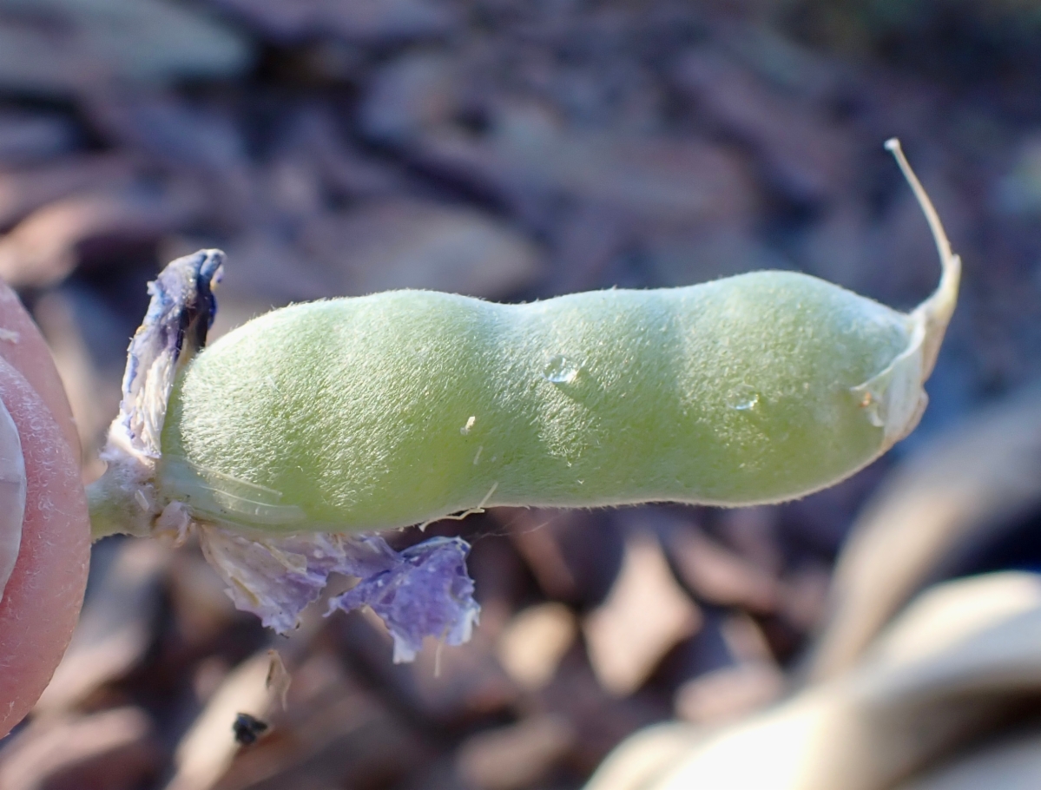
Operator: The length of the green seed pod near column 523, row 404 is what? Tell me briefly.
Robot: around 2.8cm
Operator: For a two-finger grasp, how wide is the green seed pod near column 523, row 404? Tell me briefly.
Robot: 0.7cm, roughly.
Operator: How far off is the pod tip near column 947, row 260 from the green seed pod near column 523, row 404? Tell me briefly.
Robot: 1.7cm or so.
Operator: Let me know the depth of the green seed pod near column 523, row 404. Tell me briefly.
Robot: The camera is 4.6cm from the green seed pod near column 523, row 404.
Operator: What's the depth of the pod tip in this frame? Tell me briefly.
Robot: Maybe 4.9cm.
